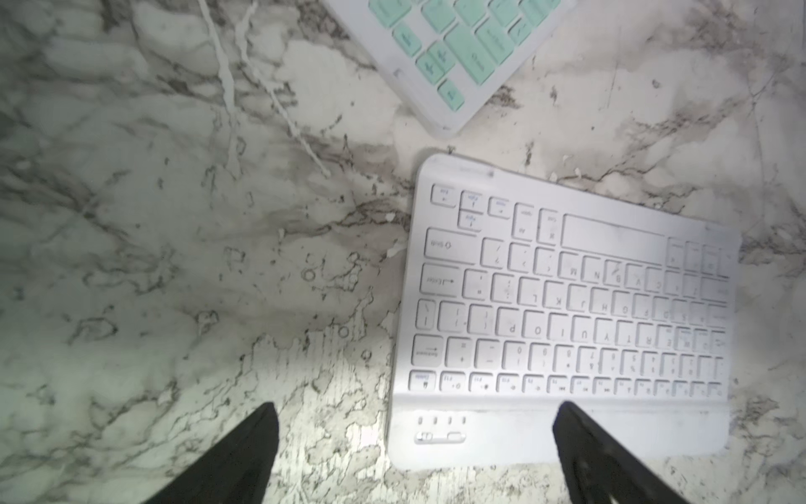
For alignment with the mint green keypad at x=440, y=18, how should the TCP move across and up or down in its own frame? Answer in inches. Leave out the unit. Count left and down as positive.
-0.6, -5.0
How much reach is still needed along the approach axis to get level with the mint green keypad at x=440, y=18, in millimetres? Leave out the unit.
123
